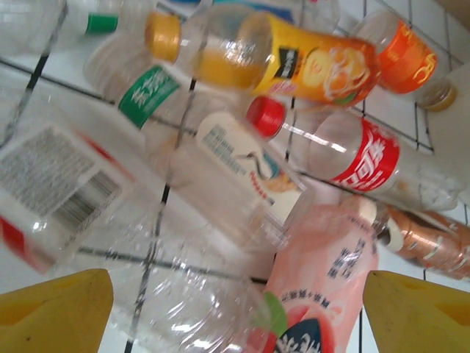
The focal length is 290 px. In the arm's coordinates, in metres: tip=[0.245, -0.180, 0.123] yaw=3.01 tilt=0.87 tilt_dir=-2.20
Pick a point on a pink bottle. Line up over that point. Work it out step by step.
Pink bottle: at (323, 279)
Where the gripper would land: (151, 271)
Offset right in the picture ~ 0.094 m
Offset up in the picture ~ -0.005 m
Picture right, in the arm's axes = (cos(yaw), sin(yaw)) = (cos(3.01), sin(3.01)) = (-0.991, 0.131)
Picture up, in the arm's axes = (-sin(yaw), cos(yaw)) = (-0.131, -0.991)
Move = offset right * picture right + offset up * picture up = 0.094 * (-0.991, 0.131) + (-0.005) * (-0.131, -0.991) = (-0.092, 0.017) m
Goal = tip + move = (0.245, -0.180) + (-0.092, 0.017) = (0.153, -0.163) m
Distance to move = sqrt((-0.092)**2 + 0.017**2) = 0.094 m
Lined up before moving (within 0.02 m)? 0.094 >= 0.02, so no
